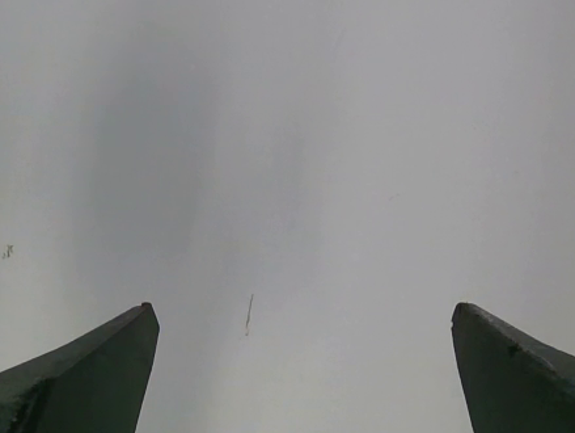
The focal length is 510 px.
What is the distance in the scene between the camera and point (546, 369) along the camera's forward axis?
0.299 ft

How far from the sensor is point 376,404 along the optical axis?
312 millimetres

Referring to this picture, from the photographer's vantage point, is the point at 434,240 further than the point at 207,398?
Yes

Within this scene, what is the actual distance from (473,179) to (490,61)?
7.9cm

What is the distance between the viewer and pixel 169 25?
31.0 centimetres

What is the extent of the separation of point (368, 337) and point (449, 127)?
0.145 meters

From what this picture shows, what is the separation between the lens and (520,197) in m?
0.338

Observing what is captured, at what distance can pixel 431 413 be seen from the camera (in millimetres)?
316

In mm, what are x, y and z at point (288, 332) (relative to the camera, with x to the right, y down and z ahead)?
(1, 71, 307)

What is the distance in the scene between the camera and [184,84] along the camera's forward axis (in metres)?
0.309

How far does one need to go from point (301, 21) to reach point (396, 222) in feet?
0.447

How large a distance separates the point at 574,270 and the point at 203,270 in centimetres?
24.9

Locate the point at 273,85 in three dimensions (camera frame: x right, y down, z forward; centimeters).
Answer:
(-0.8, -7.8, 31.7)

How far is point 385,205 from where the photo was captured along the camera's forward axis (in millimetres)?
323

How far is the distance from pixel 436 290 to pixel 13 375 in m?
0.273

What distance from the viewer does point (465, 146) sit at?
33.4 cm

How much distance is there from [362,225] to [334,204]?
2.2 centimetres

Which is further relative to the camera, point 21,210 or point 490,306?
point 490,306

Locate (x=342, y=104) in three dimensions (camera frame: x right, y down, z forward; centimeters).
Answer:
(3.4, -6.9, 32.3)

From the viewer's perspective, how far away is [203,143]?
30.9 centimetres
